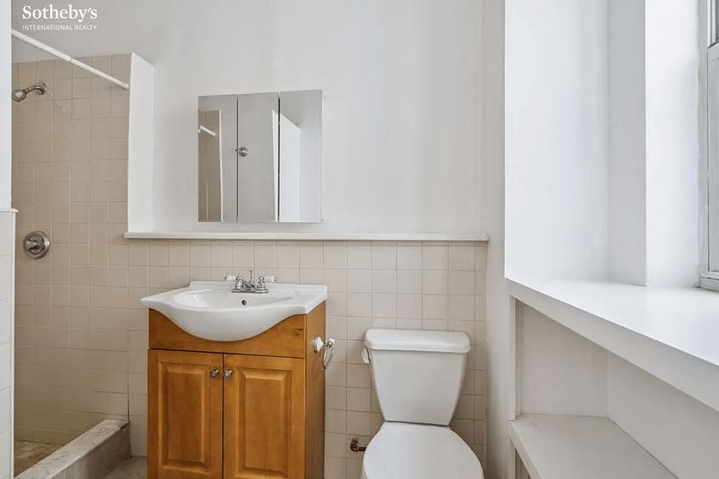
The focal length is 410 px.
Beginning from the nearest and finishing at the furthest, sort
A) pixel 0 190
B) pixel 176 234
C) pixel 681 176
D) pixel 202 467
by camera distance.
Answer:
pixel 681 176, pixel 0 190, pixel 202 467, pixel 176 234

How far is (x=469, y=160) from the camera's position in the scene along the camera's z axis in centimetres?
180

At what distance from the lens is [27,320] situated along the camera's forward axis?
82.0 inches

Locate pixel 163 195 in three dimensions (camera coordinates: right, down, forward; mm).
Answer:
(-989, -223, 2056)

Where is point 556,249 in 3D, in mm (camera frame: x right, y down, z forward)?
(638, 31, 1308)

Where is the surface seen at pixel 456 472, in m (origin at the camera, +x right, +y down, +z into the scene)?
(0.29, 0.71, 1.23)

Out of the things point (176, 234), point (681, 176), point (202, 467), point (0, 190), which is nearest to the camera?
point (681, 176)

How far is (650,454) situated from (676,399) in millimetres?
202

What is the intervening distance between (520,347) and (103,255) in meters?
1.94

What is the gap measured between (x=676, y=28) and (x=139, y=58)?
84.4 inches

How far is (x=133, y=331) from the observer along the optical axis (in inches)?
78.7

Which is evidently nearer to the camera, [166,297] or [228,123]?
[166,297]

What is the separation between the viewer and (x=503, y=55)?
136 cm

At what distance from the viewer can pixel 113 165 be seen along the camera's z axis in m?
1.98

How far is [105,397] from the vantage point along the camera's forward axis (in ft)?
6.63

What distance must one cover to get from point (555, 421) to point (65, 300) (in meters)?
2.24

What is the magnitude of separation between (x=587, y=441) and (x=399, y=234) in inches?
39.6

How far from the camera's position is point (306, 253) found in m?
1.88

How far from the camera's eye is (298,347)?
1.54 m

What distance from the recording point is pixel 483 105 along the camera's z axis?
1743 mm

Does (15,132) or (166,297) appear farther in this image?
(15,132)

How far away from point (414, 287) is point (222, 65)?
1.42 meters

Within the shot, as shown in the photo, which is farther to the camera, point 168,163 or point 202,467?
point 168,163
